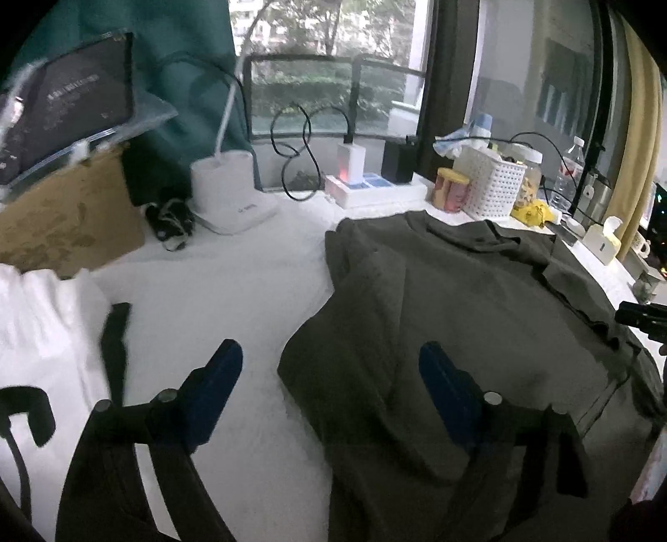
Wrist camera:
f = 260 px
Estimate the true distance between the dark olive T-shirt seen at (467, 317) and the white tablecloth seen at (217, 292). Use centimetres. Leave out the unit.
22.4
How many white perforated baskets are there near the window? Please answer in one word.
One
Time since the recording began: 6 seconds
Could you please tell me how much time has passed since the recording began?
6 seconds have passed since the recording began.
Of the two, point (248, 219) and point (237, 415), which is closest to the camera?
point (237, 415)
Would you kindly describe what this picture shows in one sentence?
A dark garment is spread out on a white-covered surface by a window, with a cardboard box, a basket and various small items around it and dark gripper fingers in the foreground.
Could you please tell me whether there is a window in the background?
Yes, there is.
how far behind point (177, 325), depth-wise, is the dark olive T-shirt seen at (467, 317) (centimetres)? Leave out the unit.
2.7
